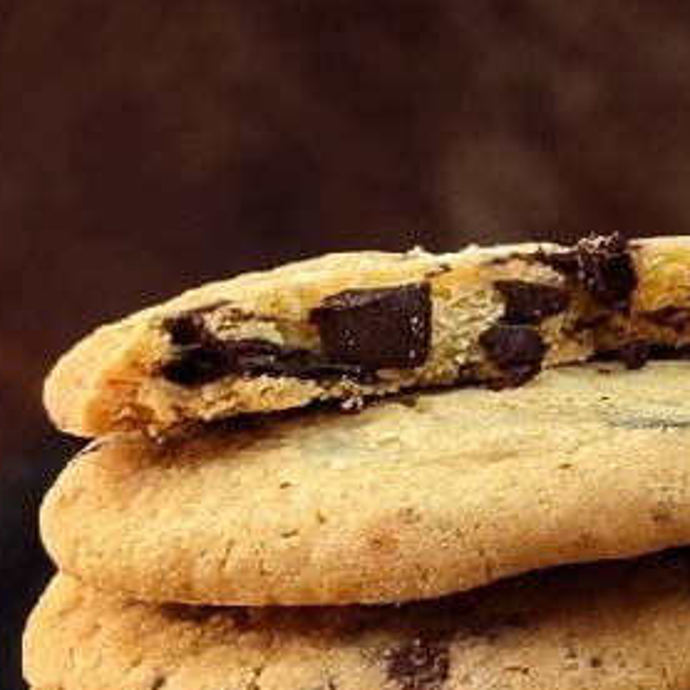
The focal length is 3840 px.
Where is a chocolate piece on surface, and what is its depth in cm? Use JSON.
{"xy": [376, 326], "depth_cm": 36.7}
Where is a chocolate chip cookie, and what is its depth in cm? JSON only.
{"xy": [448, 656], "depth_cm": 34.8}
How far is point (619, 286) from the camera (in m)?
0.38
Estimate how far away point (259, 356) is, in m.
0.36
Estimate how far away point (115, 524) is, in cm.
35.5
